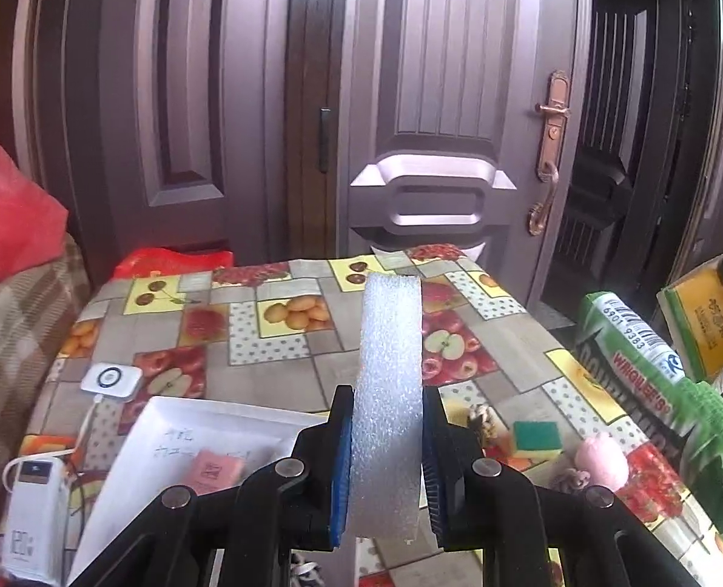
depth diff the spot at pixel <204, 80> - the spot at pixel <628, 495> (millimetres): 418
farther from lens, the spot at pixel <221, 66> or the spot at pixel <625, 234>: spot at pixel <625, 234>
the spot at pixel <620, 54> / the spot at pixel <204, 80> distance (millimetres): 1818
distance between the spot at pixel <654, 319> and the spot at pixel <512, 177> (millimetres): 1183
camera range to the spot at pixel <654, 319> (millimetres): 1447
the spot at pixel <620, 54> camera distance (millimetres): 1211
